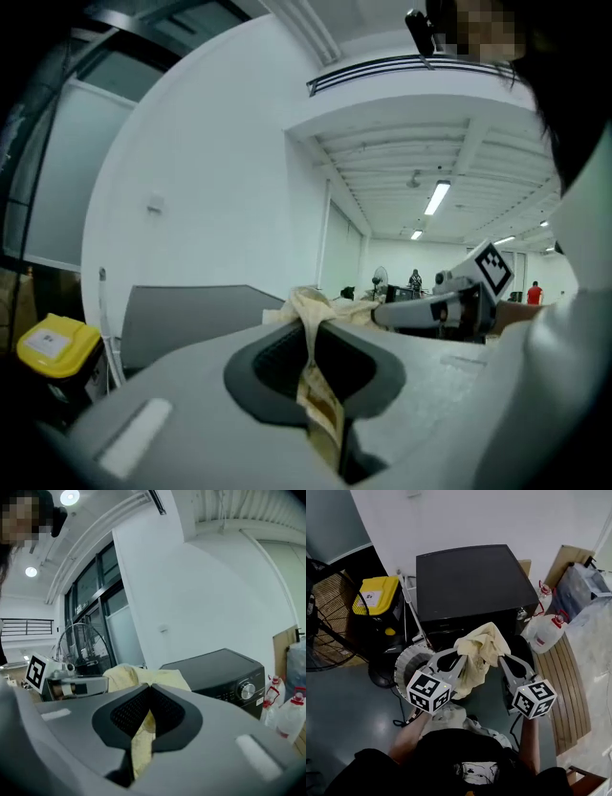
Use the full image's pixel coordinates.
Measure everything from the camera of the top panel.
The surface at (429, 245) is at a depth of 4.30 m.
Looking through the camera, the surface at (321, 150) is about 1.73 m away.
Of the surface at (412, 143) and the surface at (370, 267), the one farther from the camera is the surface at (370, 267).
The surface at (262, 300) is at a depth of 0.59 m.
In this image, the depth of the surface at (315, 147) is roughly 1.63 m.
